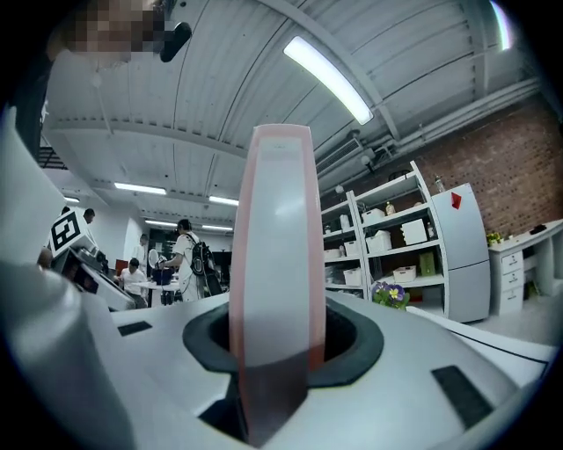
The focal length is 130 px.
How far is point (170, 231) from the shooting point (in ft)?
17.913

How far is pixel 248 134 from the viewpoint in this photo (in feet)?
6.183

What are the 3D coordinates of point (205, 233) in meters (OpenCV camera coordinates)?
(-3.517, 0.447, 5.587)

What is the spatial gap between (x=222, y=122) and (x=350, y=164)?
228.0 centimetres

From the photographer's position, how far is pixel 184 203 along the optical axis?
3.724m

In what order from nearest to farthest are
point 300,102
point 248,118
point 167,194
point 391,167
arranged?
point 300,102, point 248,118, point 391,167, point 167,194

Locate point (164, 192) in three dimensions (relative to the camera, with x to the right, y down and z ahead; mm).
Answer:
(-2573, -688, 2294)

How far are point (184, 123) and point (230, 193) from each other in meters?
2.256

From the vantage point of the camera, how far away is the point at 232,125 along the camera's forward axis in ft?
5.481

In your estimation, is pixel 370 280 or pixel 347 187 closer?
pixel 370 280

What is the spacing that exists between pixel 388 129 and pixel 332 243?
248.8 cm

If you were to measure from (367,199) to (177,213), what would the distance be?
233.65 inches

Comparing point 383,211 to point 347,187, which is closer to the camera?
point 383,211

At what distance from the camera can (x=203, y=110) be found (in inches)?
52.63

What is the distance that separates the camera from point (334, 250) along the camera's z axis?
215.2 cm

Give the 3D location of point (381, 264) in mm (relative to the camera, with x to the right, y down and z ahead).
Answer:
(1710, 717, 1939)

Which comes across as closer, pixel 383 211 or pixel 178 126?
pixel 178 126

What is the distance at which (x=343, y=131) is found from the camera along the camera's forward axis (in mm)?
1836

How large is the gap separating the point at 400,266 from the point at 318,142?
251.9 cm

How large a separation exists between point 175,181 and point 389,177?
427.5 centimetres

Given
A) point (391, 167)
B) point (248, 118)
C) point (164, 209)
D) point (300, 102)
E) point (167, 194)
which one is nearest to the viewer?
point (300, 102)

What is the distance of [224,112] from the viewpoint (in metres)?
1.440

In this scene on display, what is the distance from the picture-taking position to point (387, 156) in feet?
6.192
